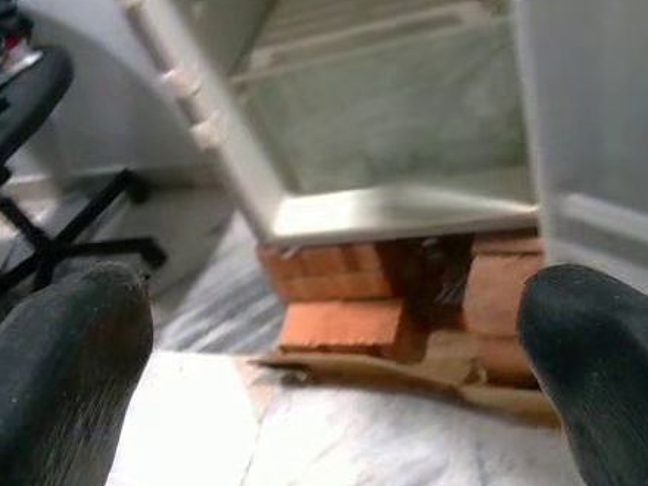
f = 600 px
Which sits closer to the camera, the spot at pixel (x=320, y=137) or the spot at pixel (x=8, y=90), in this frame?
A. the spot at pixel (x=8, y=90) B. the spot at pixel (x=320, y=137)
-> B. the spot at pixel (x=320, y=137)
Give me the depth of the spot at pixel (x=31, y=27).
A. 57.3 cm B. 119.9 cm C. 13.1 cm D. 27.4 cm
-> B. 119.9 cm
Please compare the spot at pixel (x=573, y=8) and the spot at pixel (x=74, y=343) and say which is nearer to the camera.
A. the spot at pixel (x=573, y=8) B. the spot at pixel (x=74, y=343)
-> B. the spot at pixel (x=74, y=343)
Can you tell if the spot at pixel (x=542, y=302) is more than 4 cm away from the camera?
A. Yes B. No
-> A. Yes
